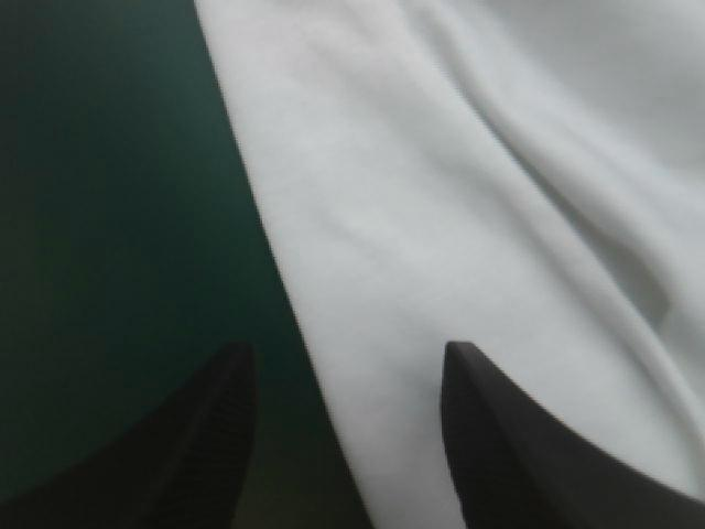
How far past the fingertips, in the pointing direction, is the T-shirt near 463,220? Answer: Approx. 1.1 inches
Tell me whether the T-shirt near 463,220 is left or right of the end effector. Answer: Right
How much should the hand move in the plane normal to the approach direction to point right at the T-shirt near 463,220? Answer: 1.1 inches right, 1.1 inches up
